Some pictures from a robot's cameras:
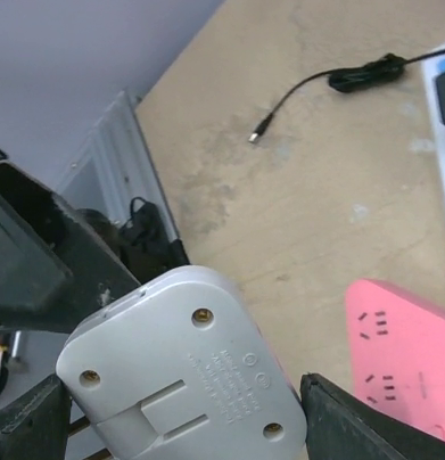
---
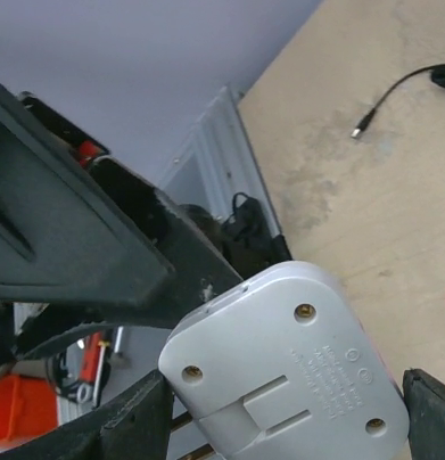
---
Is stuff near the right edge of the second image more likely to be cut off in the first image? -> no
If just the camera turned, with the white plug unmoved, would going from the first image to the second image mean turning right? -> no
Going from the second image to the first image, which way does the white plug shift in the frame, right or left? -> left
